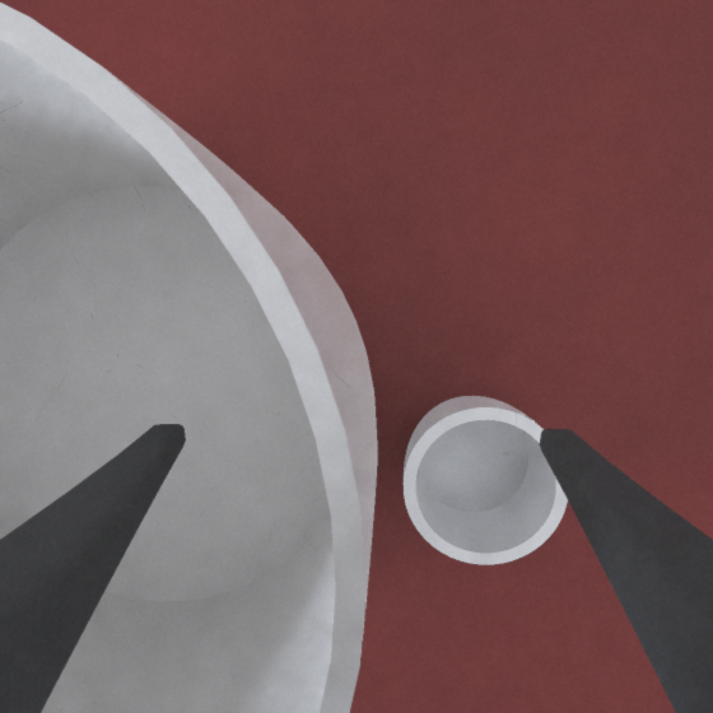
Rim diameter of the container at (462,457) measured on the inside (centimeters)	3.7
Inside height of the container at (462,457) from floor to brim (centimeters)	2.4
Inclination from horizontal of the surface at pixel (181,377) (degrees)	0
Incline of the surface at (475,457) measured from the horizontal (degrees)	0
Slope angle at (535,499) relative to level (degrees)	87
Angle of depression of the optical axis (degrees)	82
